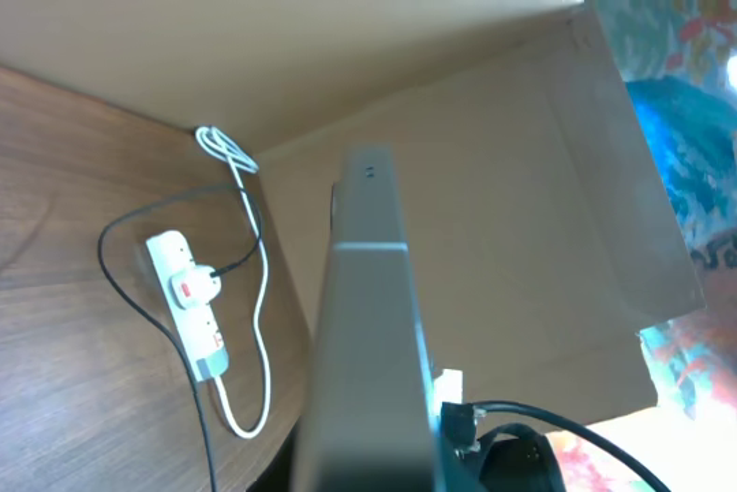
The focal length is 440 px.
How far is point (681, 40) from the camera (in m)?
2.02
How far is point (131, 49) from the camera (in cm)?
50.4
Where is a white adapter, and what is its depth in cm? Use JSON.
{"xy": [191, 287], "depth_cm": 55.1}
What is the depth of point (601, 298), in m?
0.86
